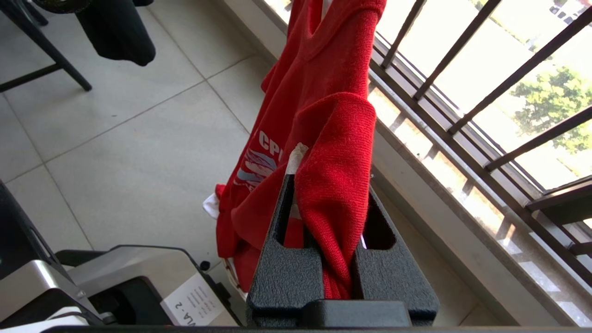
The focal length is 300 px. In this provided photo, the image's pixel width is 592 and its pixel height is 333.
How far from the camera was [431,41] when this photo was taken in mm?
723

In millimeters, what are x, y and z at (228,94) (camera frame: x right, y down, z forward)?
(-250, -270, 1086)

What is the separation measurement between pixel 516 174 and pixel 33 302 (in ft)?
3.189

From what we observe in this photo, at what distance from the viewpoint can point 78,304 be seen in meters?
0.429

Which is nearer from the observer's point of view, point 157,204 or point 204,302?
point 204,302

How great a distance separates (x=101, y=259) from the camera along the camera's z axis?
646 millimetres

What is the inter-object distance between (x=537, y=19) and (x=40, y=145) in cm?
136.8

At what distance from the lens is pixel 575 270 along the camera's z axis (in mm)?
676

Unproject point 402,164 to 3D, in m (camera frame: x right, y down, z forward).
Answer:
(0.289, -0.010, 0.827)

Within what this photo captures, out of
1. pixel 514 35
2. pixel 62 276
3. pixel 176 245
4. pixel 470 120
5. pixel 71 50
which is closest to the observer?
pixel 62 276

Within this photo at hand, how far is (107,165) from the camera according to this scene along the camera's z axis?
964 mm

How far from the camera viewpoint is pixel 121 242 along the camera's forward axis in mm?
878

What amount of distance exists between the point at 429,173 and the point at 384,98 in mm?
244

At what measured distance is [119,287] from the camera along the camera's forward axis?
0.625 m

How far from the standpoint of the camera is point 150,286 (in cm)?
62.9

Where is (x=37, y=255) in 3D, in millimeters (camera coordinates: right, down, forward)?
(-378, 126, 429)

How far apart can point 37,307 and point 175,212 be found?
51.6cm

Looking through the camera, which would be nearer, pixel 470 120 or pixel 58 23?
pixel 470 120

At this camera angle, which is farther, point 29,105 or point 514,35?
point 29,105

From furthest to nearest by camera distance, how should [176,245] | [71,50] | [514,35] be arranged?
[71,50], [176,245], [514,35]

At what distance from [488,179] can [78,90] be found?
1.339m

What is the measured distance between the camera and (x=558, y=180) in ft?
2.258

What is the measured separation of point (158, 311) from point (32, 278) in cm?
25.8
